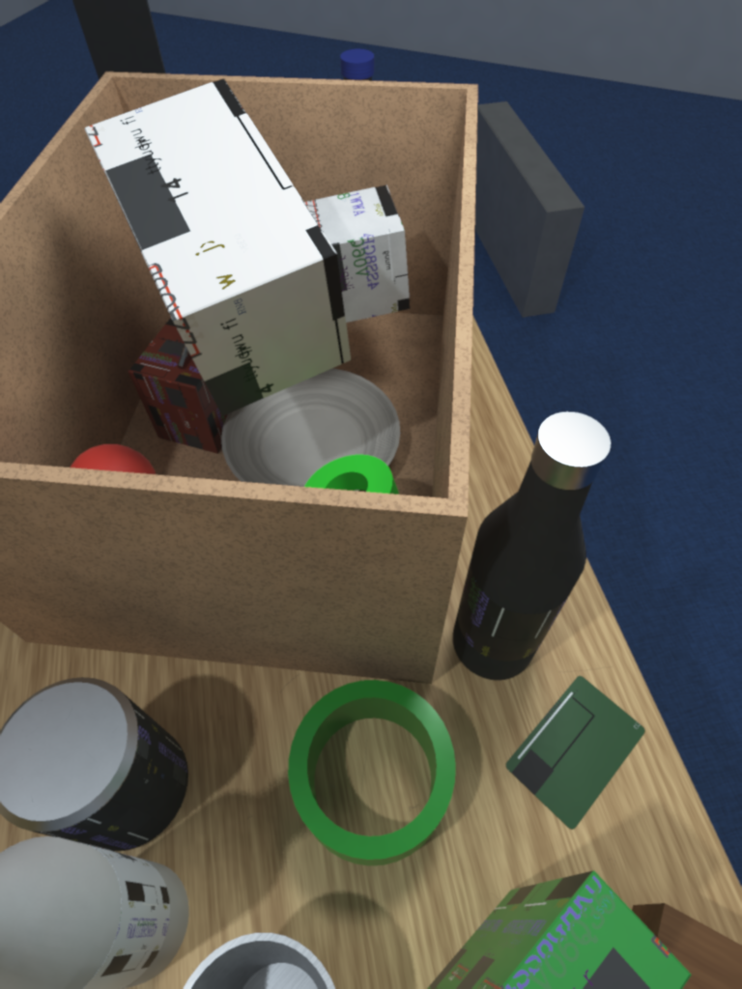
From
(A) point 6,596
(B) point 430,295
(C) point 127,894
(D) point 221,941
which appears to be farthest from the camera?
(B) point 430,295

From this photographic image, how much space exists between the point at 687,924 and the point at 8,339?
51.6 cm

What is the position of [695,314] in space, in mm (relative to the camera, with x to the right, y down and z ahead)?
(1006, -559, 1920)

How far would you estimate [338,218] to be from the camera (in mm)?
471

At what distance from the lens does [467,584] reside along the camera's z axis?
37.8cm

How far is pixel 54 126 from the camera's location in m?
2.663

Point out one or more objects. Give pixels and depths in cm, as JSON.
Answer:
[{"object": "box", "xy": [226, 243], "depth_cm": 33.3}, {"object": "plate", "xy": [309, 429], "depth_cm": 56.3}]

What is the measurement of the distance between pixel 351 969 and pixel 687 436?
160.8 cm

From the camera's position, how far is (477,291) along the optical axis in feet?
6.552

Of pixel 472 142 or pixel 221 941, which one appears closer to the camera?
pixel 221 941

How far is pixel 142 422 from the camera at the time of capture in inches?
22.67

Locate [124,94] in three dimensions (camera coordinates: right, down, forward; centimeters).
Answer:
(-20.2, -32.8, 50.7)

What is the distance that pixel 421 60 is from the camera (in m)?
2.992

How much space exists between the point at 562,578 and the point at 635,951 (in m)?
0.157

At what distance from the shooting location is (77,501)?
280mm

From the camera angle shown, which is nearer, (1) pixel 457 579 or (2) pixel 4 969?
(2) pixel 4 969

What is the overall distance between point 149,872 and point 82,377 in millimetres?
353

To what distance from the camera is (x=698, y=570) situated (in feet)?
4.656
